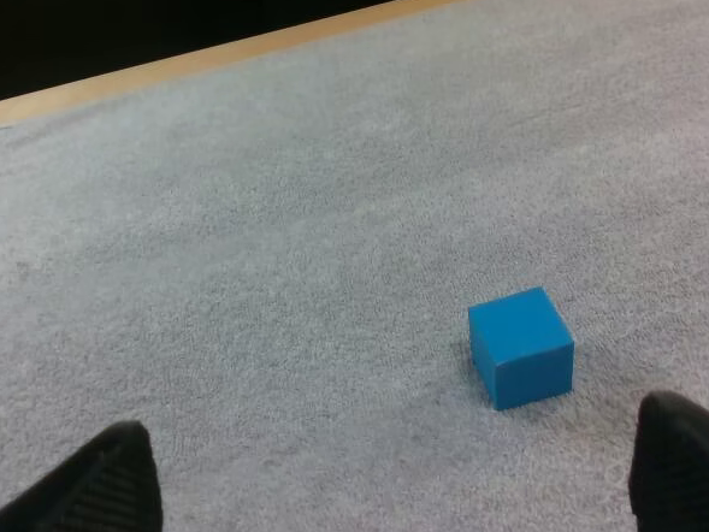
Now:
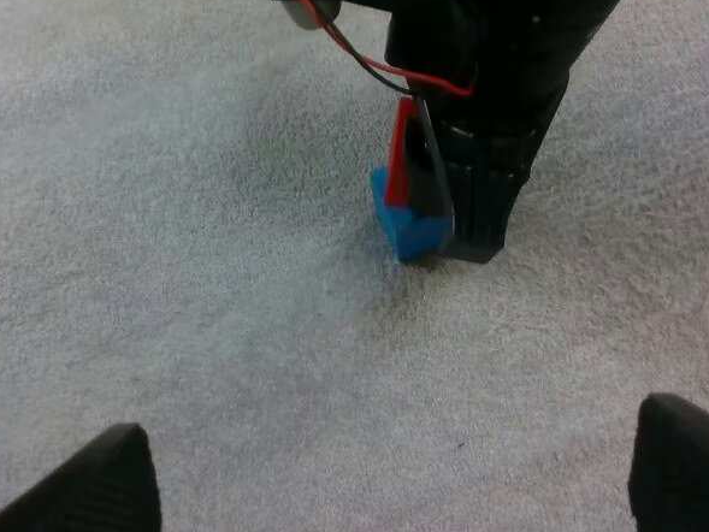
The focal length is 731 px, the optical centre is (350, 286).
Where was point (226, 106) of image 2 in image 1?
[323, 250]
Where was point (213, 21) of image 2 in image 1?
[319, 177]
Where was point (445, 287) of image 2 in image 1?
[551, 443]
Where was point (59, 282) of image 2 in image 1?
[129, 406]
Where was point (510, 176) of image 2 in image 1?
moved
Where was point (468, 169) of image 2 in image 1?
moved
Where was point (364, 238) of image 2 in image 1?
[457, 383]
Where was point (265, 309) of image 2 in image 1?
[341, 451]
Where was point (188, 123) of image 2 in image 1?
[283, 263]
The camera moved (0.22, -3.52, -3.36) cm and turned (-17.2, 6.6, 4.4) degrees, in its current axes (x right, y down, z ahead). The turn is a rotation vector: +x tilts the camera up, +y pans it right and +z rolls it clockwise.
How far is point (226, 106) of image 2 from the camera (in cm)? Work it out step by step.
Same point in image 1: (323, 250)
Lens distortion: small
With the camera's turn undone = (323, 250) rotated by (17.2, -6.6, -4.4) degrees = (221, 24)
Disparity in y = 24 - 106 = -82 px
Pixels from centre = 24 - 286 = -262 px
Depth = (focal length · move down - pixels from centre · move ahead) / disparity = (731 · (-3.52) - (-262) · (-3.36)) / (-82) = (-2573.12 - 880.32) / (-82) = -3453.44 / (-82) = 42.1 cm
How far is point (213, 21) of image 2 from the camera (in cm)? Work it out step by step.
Same point in image 1: (319, 177)
Lens distortion: small
With the camera's turn undone = (319, 177) rotated by (17.2, -6.6, -4.4) degrees = (208, -62)
Disparity in y = -62 - 21 = -83 px
Pixels from centre = -62 - 286 = -348 px
Depth = (focal length · move down - pixels from centre · move ahead) / disparity = (731 · (-3.52) - (-348) · (-3.36)) / (-83) = (-2573.12 - 1169.28) / (-83) = -3742.4 / (-83) = 45.1 cm
